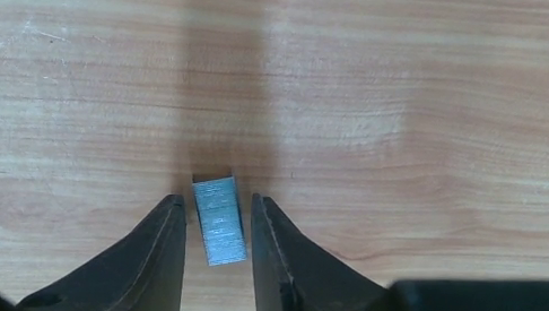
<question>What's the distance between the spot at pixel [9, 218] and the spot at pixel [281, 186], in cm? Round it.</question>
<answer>9 centimetres</answer>
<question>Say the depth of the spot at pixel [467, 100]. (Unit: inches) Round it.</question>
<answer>6 inches</answer>
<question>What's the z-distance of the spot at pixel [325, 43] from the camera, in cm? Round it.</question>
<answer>14 centimetres</answer>
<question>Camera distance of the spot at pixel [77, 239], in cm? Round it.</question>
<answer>15 centimetres</answer>
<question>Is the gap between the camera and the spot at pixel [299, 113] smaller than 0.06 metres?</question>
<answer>no</answer>
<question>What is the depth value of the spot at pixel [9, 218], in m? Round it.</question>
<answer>0.14 metres</answer>
